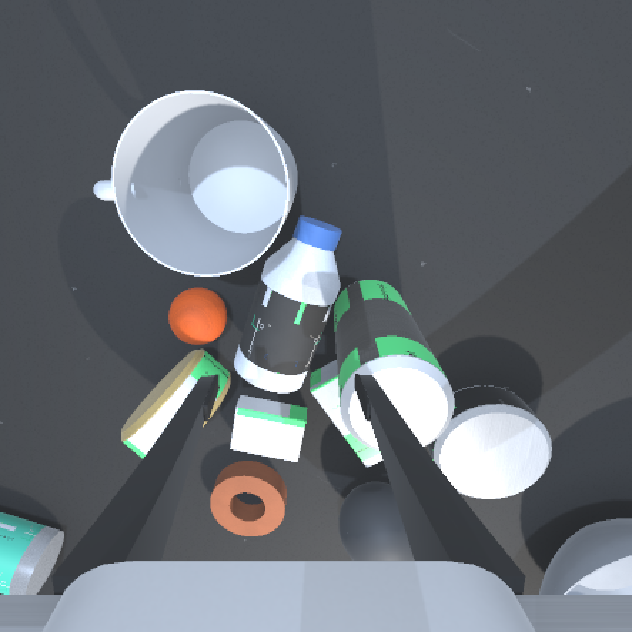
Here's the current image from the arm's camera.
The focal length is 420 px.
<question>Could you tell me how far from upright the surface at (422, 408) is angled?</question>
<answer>About 90 deg</answer>
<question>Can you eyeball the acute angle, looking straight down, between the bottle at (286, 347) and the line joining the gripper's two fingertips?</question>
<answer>About 72 deg</answer>
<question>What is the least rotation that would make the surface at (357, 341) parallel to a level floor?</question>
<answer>About 90 deg</answer>
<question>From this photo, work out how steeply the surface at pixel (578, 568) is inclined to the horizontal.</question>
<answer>About 77 deg</answer>
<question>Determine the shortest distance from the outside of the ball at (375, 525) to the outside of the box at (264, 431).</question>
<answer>About 50 millimeters</answer>
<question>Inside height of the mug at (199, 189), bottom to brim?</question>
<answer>About 106 millimeters</answer>
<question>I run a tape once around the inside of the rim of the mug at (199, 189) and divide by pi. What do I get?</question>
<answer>About 82 millimeters</answer>
